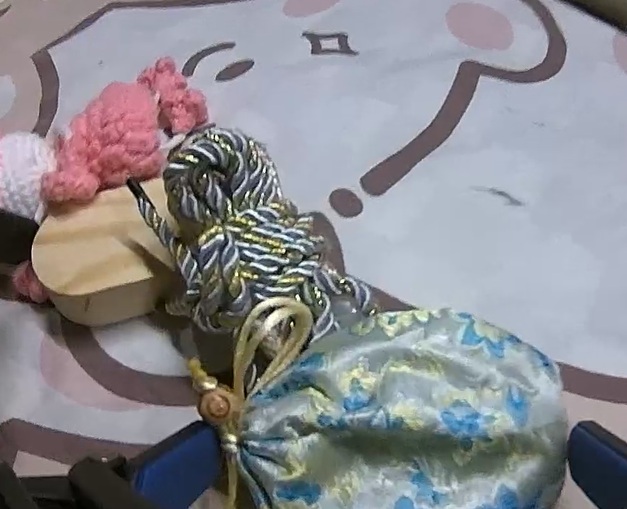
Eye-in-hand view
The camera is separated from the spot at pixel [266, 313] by 5.9 inches.
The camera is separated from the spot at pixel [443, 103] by 10.3 inches.
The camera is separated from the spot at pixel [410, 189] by 9.1 inches.
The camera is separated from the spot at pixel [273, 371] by 5.7 inches.
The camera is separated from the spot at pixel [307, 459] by 4.9 inches.
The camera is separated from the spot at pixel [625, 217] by 8.8 inches.
